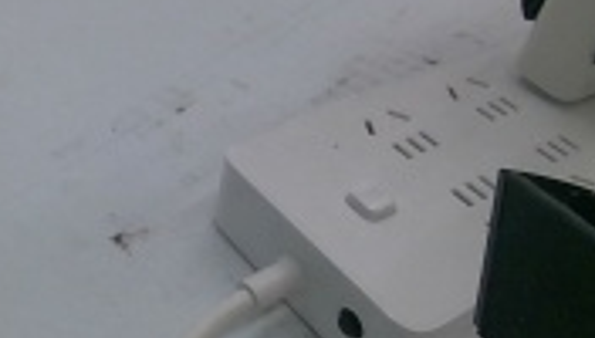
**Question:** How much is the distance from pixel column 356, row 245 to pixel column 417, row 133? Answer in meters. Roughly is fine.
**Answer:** 0.06 m

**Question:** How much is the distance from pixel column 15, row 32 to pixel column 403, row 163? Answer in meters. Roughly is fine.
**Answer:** 0.19 m

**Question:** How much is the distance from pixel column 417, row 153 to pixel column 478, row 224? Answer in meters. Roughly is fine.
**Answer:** 0.03 m

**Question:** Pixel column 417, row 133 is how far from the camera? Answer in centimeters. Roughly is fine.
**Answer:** 26 cm

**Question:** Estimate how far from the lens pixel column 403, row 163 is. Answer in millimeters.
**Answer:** 242 mm

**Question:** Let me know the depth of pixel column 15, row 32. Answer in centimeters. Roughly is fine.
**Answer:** 32 cm

